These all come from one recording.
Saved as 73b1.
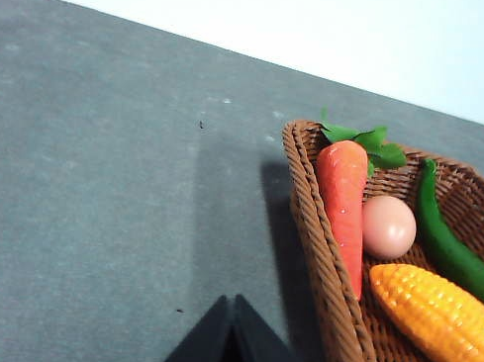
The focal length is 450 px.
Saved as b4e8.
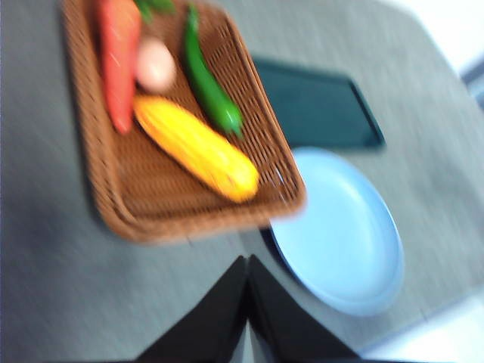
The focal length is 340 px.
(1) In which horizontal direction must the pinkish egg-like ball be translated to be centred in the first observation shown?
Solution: left
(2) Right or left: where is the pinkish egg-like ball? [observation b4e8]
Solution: left
